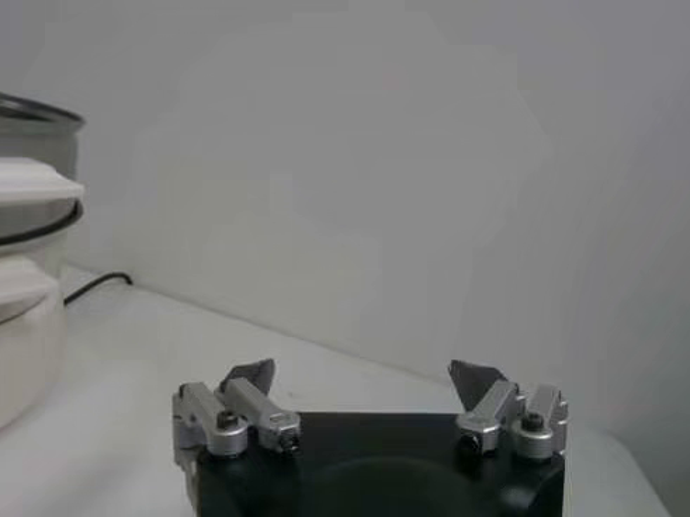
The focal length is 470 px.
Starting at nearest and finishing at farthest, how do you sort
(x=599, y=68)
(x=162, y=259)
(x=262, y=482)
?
(x=262, y=482) < (x=599, y=68) < (x=162, y=259)

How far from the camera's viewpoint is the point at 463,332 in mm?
542

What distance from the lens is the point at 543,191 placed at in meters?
0.487

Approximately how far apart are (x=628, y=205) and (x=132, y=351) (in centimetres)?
52.3

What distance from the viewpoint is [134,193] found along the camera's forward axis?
60.1 centimetres

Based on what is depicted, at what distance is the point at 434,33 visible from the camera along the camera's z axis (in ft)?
1.569

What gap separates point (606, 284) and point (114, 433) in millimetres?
487

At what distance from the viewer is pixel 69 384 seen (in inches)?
15.49

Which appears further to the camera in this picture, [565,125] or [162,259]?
[162,259]

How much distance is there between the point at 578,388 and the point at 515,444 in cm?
43.5

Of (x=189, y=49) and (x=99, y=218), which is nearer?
(x=189, y=49)

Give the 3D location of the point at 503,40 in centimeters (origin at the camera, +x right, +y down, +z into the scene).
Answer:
(15.8, -21.7, 46.4)

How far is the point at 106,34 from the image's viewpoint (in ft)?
1.889

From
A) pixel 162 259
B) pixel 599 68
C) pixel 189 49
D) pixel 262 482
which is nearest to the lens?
pixel 262 482

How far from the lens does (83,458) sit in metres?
0.319

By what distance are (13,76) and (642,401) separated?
0.881m

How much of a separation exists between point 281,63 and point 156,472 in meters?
0.426

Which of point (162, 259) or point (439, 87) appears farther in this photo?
point (162, 259)

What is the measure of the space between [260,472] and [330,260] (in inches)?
16.83

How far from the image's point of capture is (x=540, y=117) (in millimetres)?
472

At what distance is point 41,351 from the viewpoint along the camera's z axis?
338 mm

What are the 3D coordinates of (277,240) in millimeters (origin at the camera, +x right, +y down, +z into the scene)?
(-82, -21, 568)

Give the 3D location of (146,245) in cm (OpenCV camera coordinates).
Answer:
(-26.2, -1.7, 61.2)
